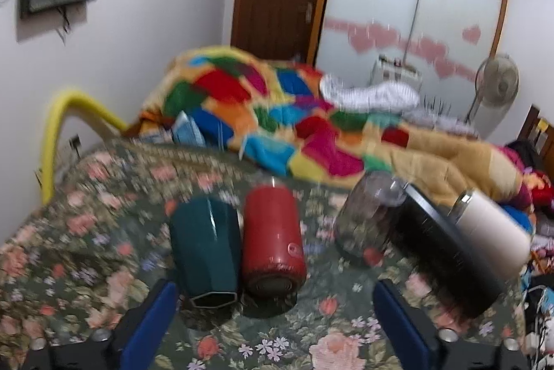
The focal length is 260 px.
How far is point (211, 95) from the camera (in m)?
0.612
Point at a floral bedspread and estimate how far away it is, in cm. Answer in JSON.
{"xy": [274, 363], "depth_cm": 19.7}
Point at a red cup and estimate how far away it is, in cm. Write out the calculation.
Position in the image: (272, 245)
Edge pixels: (242, 241), (302, 241)
Size in the image = 302 - 242 = 60 px
Actual size ≈ 5.5 cm
Distance = focal length * actual size / size in the image = 260 * 5.5 / 60 = 23.8 cm
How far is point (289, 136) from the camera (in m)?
0.687
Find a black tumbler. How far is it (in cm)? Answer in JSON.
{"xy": [447, 253], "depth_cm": 24.2}
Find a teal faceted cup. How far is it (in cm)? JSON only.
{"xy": [205, 251], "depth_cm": 20.7}
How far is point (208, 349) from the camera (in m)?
0.201
